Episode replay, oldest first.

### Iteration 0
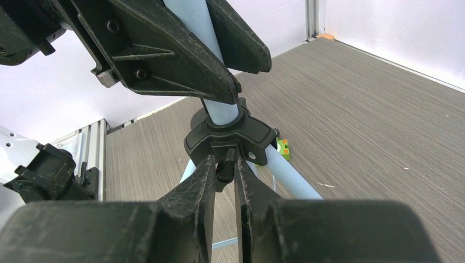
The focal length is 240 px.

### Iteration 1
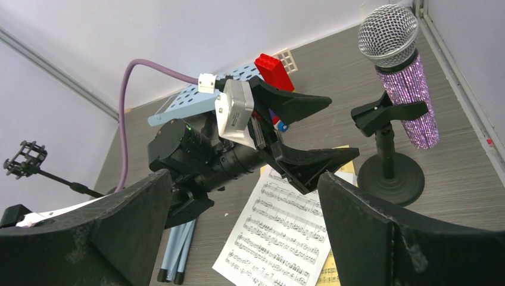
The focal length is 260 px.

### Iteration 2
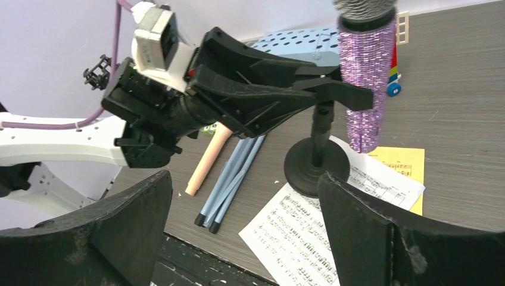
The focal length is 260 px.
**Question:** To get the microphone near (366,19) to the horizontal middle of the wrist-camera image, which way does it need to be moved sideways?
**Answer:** left

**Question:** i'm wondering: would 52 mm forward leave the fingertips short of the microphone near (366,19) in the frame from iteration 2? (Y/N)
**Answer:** Y

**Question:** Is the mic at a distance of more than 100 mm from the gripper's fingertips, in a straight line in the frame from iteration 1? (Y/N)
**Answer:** Y

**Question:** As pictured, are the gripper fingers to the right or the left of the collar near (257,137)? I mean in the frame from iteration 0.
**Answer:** left

